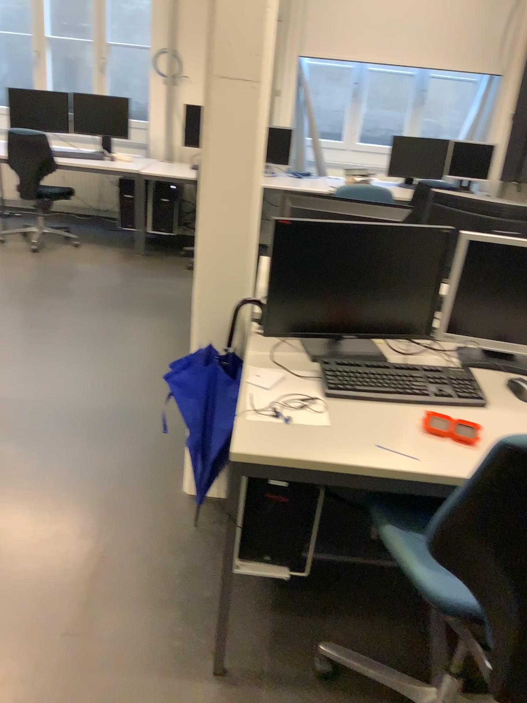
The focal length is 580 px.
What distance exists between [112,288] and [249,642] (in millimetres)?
3137

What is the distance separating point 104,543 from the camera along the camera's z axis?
1.99 m

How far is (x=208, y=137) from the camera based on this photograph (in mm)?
1772

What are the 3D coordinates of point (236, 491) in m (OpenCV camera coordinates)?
(-0.06, 0.35, 1.39)

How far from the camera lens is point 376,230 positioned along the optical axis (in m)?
1.73

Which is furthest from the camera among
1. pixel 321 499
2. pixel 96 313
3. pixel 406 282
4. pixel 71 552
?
pixel 96 313

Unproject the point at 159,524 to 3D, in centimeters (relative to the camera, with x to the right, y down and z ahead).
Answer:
(-37, 65, 211)

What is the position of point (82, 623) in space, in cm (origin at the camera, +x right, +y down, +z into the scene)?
(-52, 81, 170)

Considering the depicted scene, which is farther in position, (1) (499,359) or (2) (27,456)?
(2) (27,456)

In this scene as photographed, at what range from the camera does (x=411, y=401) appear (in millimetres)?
1579

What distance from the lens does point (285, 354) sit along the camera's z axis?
180cm

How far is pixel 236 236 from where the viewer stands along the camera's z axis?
6.11ft

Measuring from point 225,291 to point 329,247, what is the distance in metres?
0.40

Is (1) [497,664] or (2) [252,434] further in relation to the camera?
(2) [252,434]

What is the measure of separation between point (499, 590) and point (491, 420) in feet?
1.86

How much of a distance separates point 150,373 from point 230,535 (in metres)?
1.70

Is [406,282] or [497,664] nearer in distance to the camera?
[497,664]

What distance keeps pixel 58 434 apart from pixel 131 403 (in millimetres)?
410

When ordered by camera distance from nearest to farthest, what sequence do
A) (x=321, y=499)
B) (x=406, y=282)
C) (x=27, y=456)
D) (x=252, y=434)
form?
(x=252, y=434) < (x=321, y=499) < (x=406, y=282) < (x=27, y=456)

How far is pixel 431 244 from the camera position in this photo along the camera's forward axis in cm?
179

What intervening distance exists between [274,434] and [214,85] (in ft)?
3.43

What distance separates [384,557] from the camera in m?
1.97

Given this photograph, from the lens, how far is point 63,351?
10.9 ft
